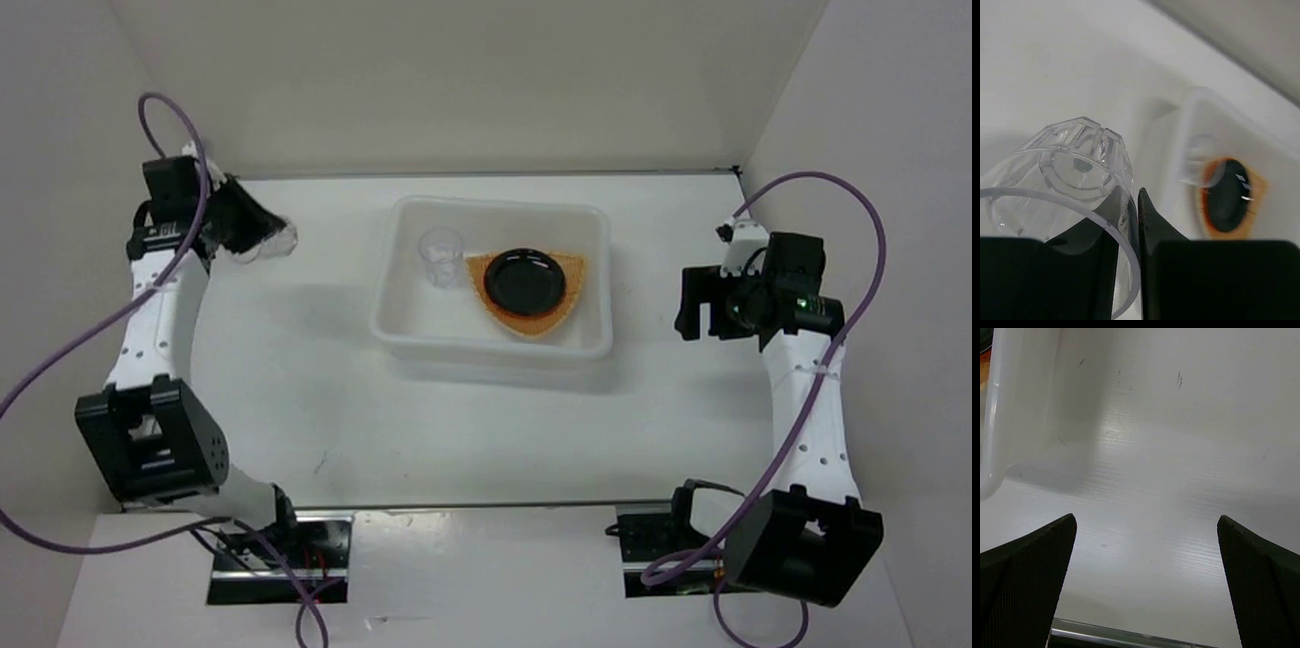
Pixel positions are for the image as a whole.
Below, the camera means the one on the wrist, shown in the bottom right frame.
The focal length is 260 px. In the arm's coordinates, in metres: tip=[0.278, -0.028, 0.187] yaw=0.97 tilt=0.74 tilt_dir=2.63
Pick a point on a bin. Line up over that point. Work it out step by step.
Bin: pixel (990, 428)
Where the gripper would land: (1164, 483)
Gap right in the picture ≈ -0.124 m
Gap up in the picture ≈ 0.056 m
Picture right, in the arm's axes = (cos(yaw), sin(yaw)) = (cos(0.97), sin(0.97)) = (0.565, 0.825)
Picture up, in the arm's axes = (-sin(yaw), cos(yaw)) = (-0.825, 0.565)
Move = gap right × picture right + gap up × picture up = -0.124 × (0.565, 0.825) + 0.056 × (-0.825, 0.565) = (-0.116, -0.071) m
New position = tip + move = (0.278, -0.028) + (-0.116, -0.071) = (0.162, -0.099) m
Length of the move = √((-0.116)² + (-0.071)²) = 0.136 m
Lined up before the move (within 0.02 m)? 0.136 ≥ 0.02, so no
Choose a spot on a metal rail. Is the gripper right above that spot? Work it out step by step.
Metal rail: pixel (1110, 637)
Where the gripper would land: (1164, 483)
Gap right in the picture ≈ -0.074 m
Gap up in the picture ≈ -0.217 m
Picture right, in the arm's axes = (cos(yaw), sin(yaw)) = (cos(0.97), sin(0.97)) = (0.565, 0.825)
Picture up, in the arm's axes = (-sin(yaw), cos(yaw)) = (-0.825, 0.565)
Move = gap right × picture right + gap up × picture up = -0.074 × (0.565, 0.825) + (-0.217) × (-0.825, 0.565) = (0.137, -0.184) m
New position = tip + move = (0.278, -0.028) + (0.137, -0.184) = (0.415, -0.212) m
Length of the move = √(0.137² + (-0.184)²) = 0.229 m
Lined up (within 0.02 m)? 0.229 ≥ 0.02, so no
